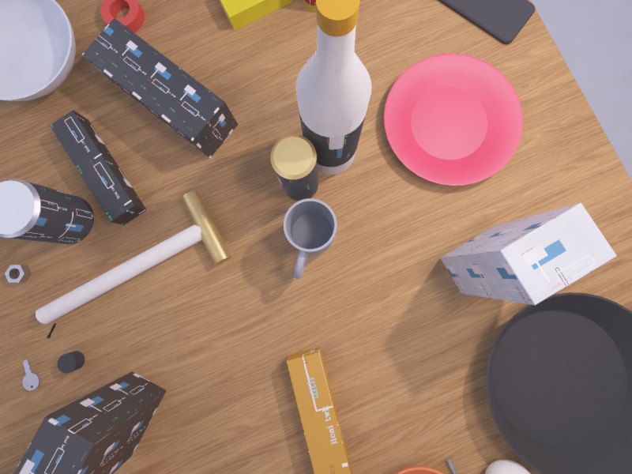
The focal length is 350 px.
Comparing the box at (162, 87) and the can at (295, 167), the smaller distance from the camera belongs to the can.
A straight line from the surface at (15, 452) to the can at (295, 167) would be 57.3 cm long.
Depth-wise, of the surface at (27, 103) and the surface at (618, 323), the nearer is the surface at (618, 323).
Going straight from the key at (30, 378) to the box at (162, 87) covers 45.8 cm.
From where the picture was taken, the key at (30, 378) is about 51.4 cm away.
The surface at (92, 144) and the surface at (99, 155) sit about 1.9 cm from each other.
